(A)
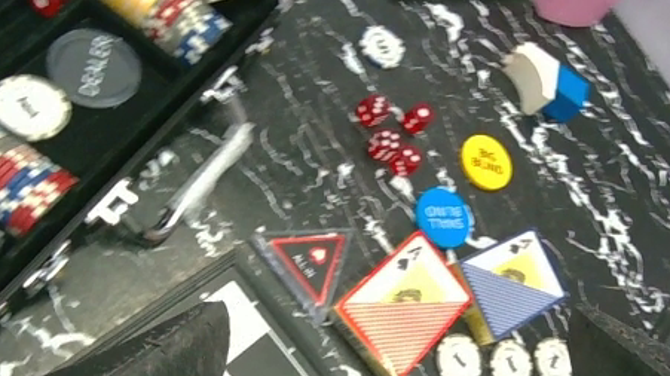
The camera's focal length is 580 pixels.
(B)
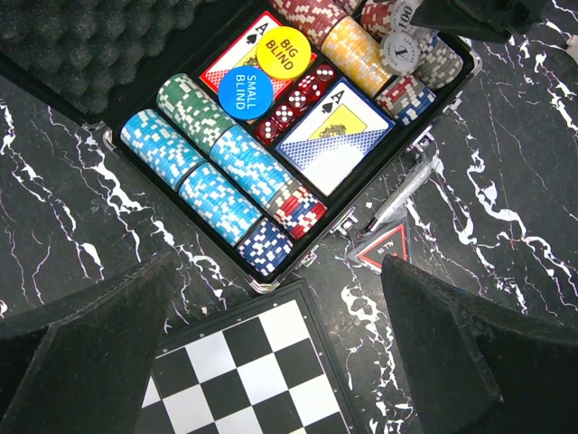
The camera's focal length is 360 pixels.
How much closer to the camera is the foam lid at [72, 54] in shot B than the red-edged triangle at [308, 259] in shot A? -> 13.8 centimetres
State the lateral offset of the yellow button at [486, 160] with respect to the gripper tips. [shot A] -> right 7.1 centimetres
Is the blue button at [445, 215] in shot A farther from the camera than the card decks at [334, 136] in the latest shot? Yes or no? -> yes
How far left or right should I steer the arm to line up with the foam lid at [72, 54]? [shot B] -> left 14.7 centimetres
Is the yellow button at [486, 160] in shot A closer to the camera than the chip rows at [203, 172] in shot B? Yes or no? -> no
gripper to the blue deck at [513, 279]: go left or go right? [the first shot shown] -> right
